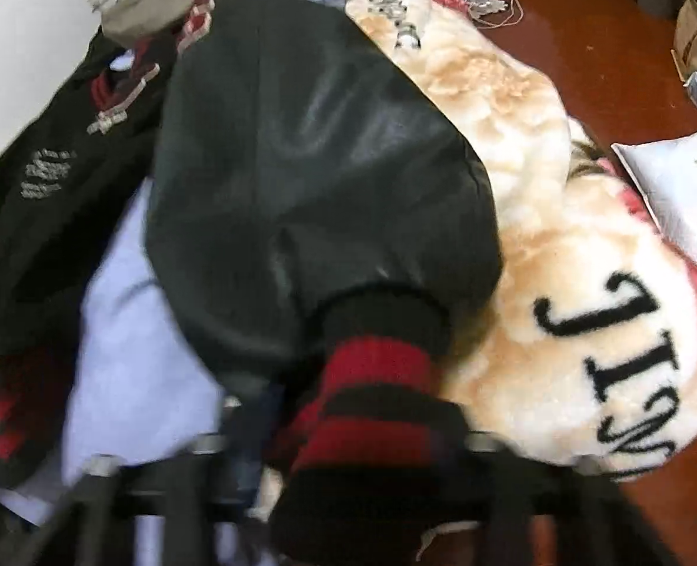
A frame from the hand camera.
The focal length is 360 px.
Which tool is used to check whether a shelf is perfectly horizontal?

A spirit level

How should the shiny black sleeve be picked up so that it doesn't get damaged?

Grip it gently, away from sharp edges

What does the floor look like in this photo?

Smooth and reddish-brown

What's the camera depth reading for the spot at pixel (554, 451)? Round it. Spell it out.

twelve centimetres

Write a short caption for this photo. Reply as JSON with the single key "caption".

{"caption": "A dark sleeve with a striped cuff lying among clothes and a fluffy cream blanket"}

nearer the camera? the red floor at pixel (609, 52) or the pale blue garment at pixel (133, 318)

the pale blue garment

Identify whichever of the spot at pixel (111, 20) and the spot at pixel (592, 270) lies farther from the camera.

the spot at pixel (111, 20)

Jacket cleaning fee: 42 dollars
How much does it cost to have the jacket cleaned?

42 dollars

